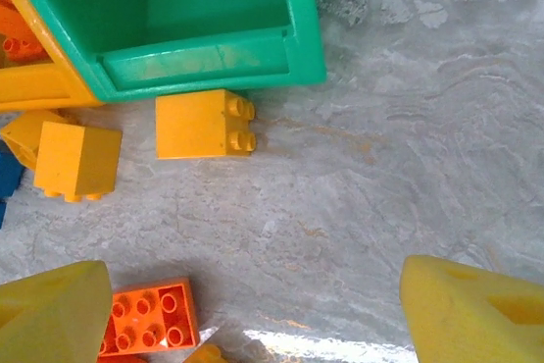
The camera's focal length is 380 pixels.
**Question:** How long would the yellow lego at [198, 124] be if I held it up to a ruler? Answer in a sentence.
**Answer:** The longest visible dimension of the yellow lego at [198, 124] is 4.6 centimeters.

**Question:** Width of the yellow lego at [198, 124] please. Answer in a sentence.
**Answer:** A grasp on the yellow lego at [198, 124] requires a jaw opening of about 3.1 centimeters.

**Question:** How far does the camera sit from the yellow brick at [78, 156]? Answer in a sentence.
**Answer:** In this image, the depth of the yellow brick at [78, 156] is roughly 20.8 centimeters.

